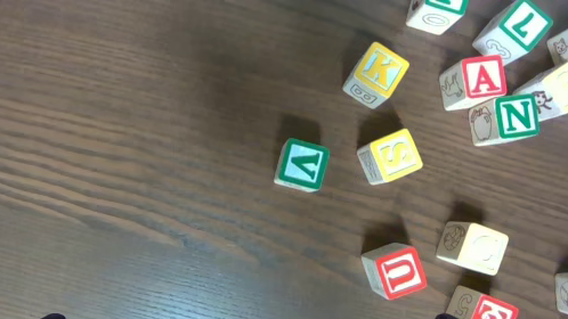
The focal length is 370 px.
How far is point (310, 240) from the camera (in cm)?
28.6
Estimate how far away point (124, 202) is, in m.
0.284
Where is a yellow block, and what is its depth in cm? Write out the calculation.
Pixel: (381, 70)
Edges: (363, 57), (399, 81)
Apparent size = √((399 − 363)² + (81 − 57)²) = 43 px
Physical size ≈ 3.1 cm
Distance = focal length × physical size ÷ apparent size = 370 × 3.1 ÷ 43 = 26.7 cm
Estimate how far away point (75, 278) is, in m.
0.283
